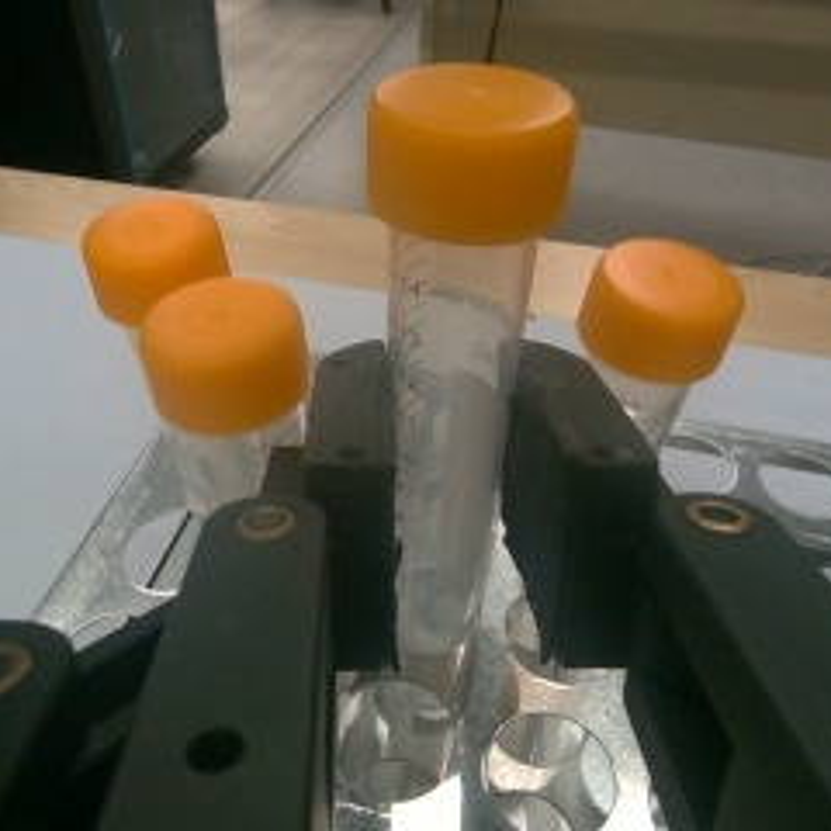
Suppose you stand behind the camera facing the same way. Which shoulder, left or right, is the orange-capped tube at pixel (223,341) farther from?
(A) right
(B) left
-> (A)
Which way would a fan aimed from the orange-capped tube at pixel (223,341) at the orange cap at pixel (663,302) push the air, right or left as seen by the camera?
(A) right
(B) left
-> (A)
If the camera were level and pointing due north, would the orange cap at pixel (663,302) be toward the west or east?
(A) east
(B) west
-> (A)
